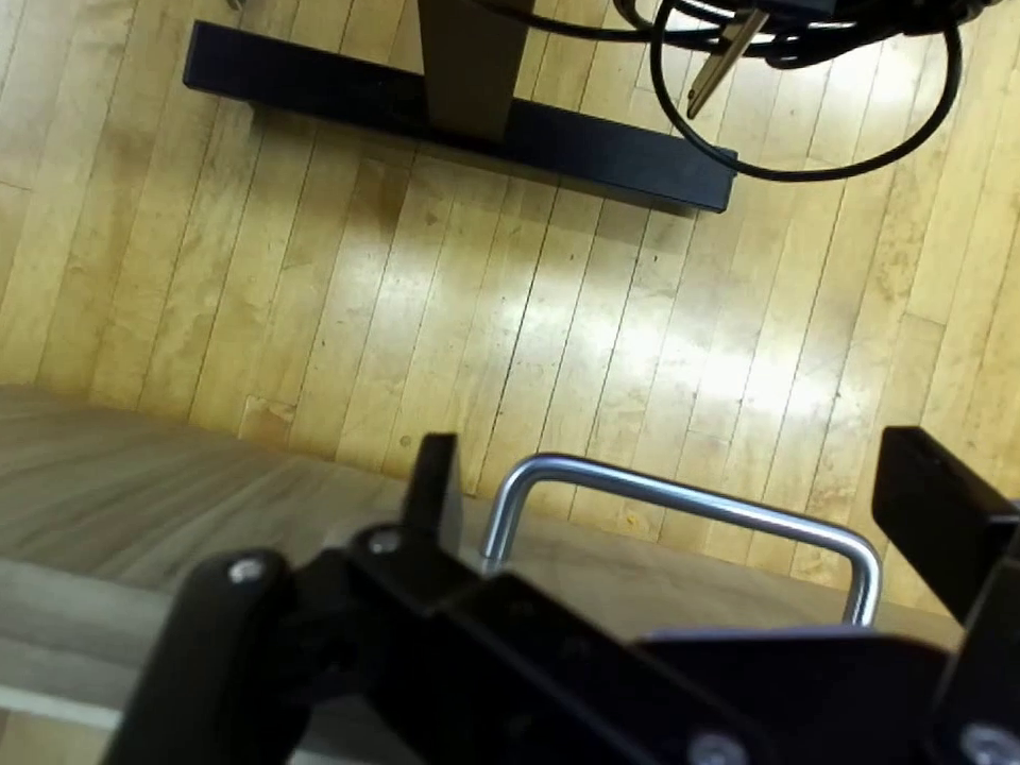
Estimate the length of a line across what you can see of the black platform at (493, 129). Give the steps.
Actual span ≈ 61.3 cm
Edges: (188, 53), (730, 189)
Span in pixels = sqrt((730 - 188)^2 + (189 - 53)^2) = 559 px
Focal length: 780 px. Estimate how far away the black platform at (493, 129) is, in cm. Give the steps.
Distance from the camera = focal length * actual span / span in pixels = 780 * 61.3 / 559 = 85.5 cm
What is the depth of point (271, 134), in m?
0.906
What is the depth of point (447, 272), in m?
0.928
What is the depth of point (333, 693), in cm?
10.6
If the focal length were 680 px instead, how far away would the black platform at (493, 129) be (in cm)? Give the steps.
Distance from the camera = focal length * actual span / span in pixels = 680 * 61.3 / 559 = 74.6 cm
